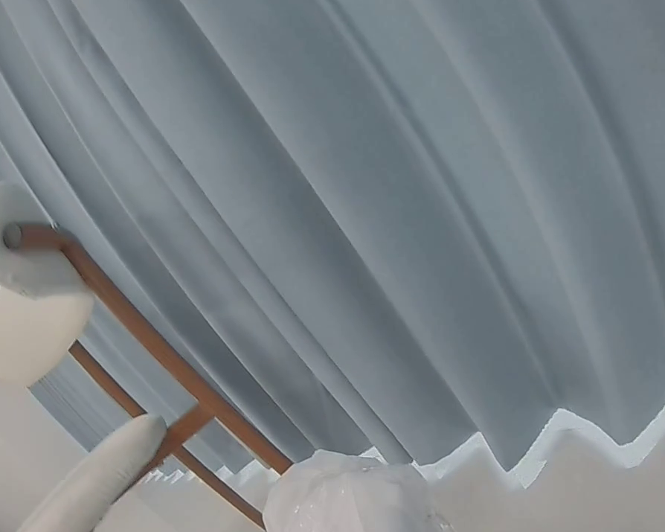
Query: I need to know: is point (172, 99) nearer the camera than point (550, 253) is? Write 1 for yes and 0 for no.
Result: 0
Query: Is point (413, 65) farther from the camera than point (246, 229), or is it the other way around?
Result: I'd go with point (246, 229).
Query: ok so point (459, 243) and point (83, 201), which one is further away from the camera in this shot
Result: Point (83, 201) is the more distant one.
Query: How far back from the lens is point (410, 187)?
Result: Looks like 18.3 inches.
